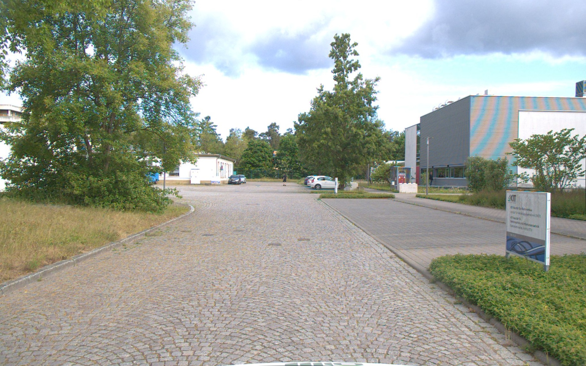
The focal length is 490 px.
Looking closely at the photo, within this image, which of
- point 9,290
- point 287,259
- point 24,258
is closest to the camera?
point 9,290

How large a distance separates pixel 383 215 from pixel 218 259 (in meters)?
11.6

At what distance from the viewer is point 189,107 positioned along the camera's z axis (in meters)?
16.2

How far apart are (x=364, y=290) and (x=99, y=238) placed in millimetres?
6393

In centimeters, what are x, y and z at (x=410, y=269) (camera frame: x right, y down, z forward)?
(203, 152, 881)

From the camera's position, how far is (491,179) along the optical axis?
28.5 m

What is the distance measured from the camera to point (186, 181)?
7207 centimetres

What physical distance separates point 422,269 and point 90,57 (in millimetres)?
11684

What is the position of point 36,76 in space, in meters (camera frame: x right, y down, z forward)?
(-7.47, -2.82, 14.08)

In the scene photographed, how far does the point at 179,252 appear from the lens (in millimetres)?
10285

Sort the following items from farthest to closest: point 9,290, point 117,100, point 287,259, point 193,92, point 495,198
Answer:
point 495,198 > point 193,92 > point 117,100 > point 287,259 > point 9,290

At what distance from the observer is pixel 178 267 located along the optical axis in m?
8.57

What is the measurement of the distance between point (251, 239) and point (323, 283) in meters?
5.08

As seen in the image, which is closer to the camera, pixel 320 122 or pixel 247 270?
pixel 247 270

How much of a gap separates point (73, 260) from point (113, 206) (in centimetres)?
700

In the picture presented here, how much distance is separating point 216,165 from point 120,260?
63827mm

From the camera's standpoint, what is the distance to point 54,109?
43.9ft

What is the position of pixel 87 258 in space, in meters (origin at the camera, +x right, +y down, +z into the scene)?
(-3.89, 1.39, 9.12)

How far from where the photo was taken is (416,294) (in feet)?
22.2

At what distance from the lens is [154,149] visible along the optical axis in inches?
637

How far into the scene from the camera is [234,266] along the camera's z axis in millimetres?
8648

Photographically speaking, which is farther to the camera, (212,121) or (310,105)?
(310,105)

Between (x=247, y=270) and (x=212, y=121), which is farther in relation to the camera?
(x=212, y=121)
